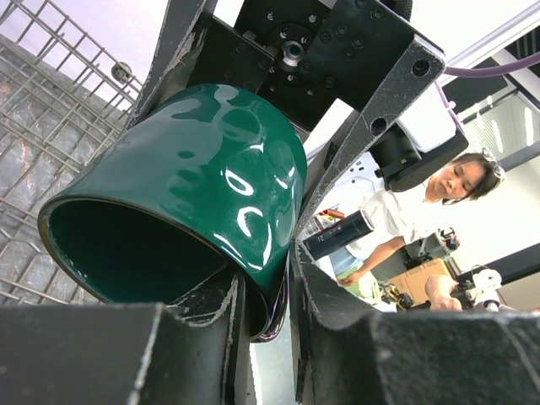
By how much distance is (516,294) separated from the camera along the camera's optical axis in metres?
3.43

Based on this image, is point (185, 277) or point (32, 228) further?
point (32, 228)

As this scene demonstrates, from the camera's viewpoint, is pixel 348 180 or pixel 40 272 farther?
pixel 348 180

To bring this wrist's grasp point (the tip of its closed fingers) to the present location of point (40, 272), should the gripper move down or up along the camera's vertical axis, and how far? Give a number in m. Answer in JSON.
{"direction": "down", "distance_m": 0.060}

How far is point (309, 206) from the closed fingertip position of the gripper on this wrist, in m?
0.03

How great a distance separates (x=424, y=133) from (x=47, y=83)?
565 millimetres

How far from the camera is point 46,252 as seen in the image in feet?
1.26

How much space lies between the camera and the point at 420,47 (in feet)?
0.49

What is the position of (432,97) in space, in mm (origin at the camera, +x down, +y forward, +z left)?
(-119, 368, -177)

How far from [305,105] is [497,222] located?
471.1 centimetres

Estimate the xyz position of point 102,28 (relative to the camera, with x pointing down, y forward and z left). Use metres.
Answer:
(-0.300, 0.558, 0.294)

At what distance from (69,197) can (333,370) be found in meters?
0.09

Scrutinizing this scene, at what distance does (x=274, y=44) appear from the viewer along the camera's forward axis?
0.18m

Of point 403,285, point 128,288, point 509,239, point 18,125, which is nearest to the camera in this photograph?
point 128,288

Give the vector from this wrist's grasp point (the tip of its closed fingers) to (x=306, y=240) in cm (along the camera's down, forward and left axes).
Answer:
(8.8, 80.2, -9.3)

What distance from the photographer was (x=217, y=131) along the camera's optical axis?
0.396ft

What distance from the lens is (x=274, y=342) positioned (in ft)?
2.10

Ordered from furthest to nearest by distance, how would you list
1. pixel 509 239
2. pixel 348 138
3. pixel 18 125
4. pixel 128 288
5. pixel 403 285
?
pixel 509 239 → pixel 403 285 → pixel 18 125 → pixel 348 138 → pixel 128 288

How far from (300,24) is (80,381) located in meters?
0.19

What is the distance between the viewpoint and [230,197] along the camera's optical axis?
0.341 ft

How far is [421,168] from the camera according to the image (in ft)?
1.54

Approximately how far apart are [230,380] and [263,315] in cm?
4.7

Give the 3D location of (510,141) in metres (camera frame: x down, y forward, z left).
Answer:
(-0.781, 4.096, -2.947)

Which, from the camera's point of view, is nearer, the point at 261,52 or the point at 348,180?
the point at 261,52

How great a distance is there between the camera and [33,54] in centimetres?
51.1

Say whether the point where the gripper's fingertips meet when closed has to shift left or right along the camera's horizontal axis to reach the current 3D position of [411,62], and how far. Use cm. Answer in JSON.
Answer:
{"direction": "right", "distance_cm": 6.6}

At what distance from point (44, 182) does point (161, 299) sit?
0.38 meters
